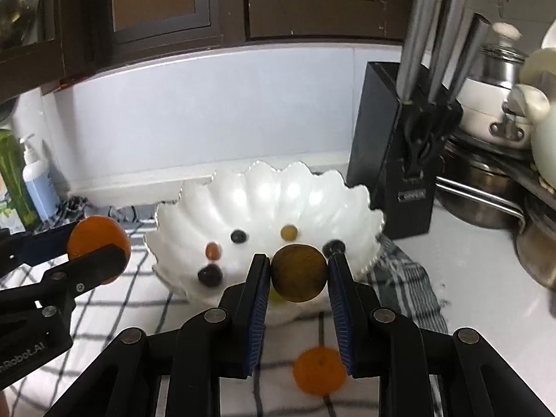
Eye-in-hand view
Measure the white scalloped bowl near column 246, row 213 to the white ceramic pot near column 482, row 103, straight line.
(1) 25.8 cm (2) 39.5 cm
(2) 39.5 cm

